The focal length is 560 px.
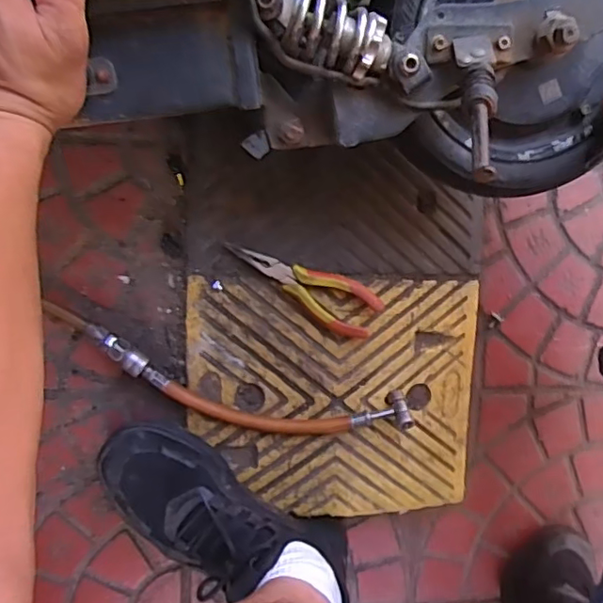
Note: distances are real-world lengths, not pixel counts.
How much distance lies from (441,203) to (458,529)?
36.6 cm

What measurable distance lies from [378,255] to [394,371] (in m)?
0.119

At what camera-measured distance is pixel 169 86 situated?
1.195 ft

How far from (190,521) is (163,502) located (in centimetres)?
3.1

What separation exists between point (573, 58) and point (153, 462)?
487mm

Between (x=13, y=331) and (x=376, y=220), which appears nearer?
(x=13, y=331)

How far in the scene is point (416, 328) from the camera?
1.861 ft

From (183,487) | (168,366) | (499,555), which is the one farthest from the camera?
(499,555)

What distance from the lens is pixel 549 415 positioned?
0.629m

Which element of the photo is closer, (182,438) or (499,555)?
(182,438)

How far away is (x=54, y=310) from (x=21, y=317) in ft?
1.041

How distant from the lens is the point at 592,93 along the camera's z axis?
423mm

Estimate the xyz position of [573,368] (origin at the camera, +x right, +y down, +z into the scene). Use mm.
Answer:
(309, 76, 626)

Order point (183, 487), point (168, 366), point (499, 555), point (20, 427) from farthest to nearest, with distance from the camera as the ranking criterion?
point (499, 555), point (168, 366), point (183, 487), point (20, 427)

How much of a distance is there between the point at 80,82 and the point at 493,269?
0.438 m

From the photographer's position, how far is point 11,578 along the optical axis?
0.585 feet

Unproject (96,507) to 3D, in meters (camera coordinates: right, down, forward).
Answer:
(-0.210, 0.212, 0.583)

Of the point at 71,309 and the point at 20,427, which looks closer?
the point at 20,427

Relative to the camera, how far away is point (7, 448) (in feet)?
0.664

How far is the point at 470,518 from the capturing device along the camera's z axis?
63.1cm

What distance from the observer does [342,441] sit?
564 millimetres

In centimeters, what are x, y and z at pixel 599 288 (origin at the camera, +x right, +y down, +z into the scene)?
(33.5, -1.5, 61.6)

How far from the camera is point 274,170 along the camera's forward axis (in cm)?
52.8
